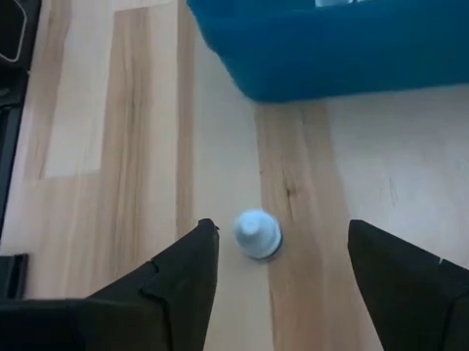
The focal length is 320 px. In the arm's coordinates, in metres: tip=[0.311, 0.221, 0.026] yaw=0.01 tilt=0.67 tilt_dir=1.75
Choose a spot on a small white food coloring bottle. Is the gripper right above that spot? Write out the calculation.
Small white food coloring bottle: at (257, 235)
Spot straight below the gripper: (286, 237)
Offset right in the image ≈ -0.008 m
Offset up in the image ≈ -0.002 m
Image right, in the arm's axes = (cos(yaw), sin(yaw)) = (cos(0.01), sin(0.01)) = (1.000, 0.010)
Image up, in the arm's axes = (-sin(yaw), cos(yaw)) = (-0.010, 1.000)
Move = offset right × image right + offset up × image up = -0.008 × (1.000, 0.010) + (-0.002) × (-0.010, 1.000) = (-0.008, -0.002) m
Target = tip + move = (0.311, 0.221) + (-0.008, -0.002) = (0.303, 0.219) m
Length of the move = √((-0.008)² + (-0.002)²) = 0.008 m
Lined up (within 0.02 m)? 0.008 < 0.02, so yes
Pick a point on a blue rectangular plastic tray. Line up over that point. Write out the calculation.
Blue rectangular plastic tray: at (381, 49)
Spot straight below the gripper: (286, 237)
Offset right in the image ≈ 0.041 m
Offset up in the image ≈ 0.072 m
Image right, in the arm's axes = (cos(yaw), sin(yaw)) = (cos(0.01), sin(0.01)) = (1.000, 0.010)
Image up, in the arm's axes = (-sin(yaw), cos(yaw)) = (-0.010, 1.000)
Move = offset right × image right + offset up × image up = 0.041 × (1.000, 0.010) + 0.072 × (-0.010, 1.000) = (0.040, 0.072) m
Target = tip + move = (0.311, 0.221) + (0.040, 0.072) = (0.351, 0.293) m
Length of the move = √(0.040² + 0.072²) = 0.082 m
Lined up before moving (within 0.02 m)? 0.082 ≥ 0.02, so no
